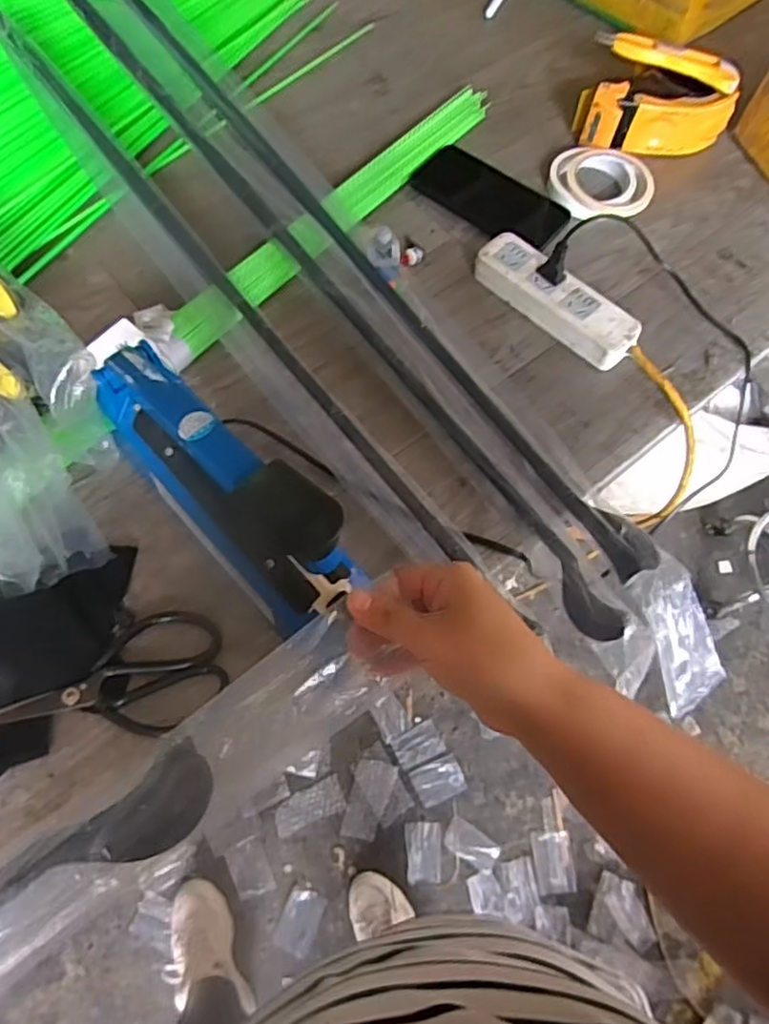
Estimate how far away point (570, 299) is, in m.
0.61
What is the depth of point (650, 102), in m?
0.69
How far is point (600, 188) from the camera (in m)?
0.69
